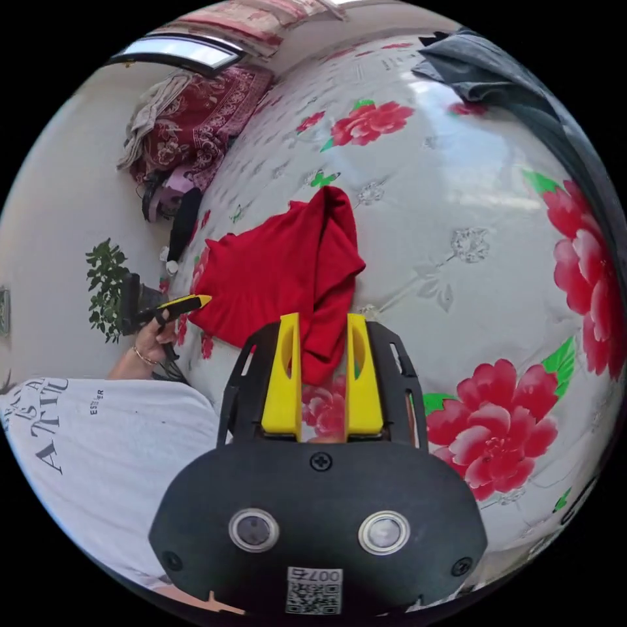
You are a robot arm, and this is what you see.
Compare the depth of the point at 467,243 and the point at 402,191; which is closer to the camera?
The point at 467,243
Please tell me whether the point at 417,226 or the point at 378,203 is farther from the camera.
The point at 378,203
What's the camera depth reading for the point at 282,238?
0.254 meters
